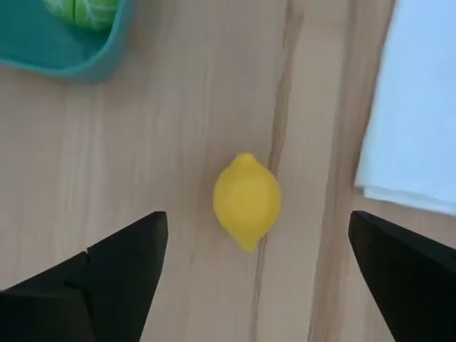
gripper cam: up or down to line up with the white sheet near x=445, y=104?
Should be up.
How far to go forward till I'm level with the tupperware, in cm?
Close to 10.9 cm.
How far ahead of the fingertips is the lemon, measured along the gripper's pointing direction, in cm?
I'd say 6.9 cm.
How far in front of the end effector tip, along its axis, is the white sheet, in cm?
I'd say 14.3 cm.
How far do I need to slide sideways to line up with the white sheet, in cm?
About 15.3 cm to the right, I think.
The tupperware sideways from the fingers: how far, in cm?
Just about 13.6 cm to the left.
Determine the vertical component, in the gripper camera image, of the tupperware's offset from the gripper's pointing line. Give it in cm.
Offset is 6.7 cm up.
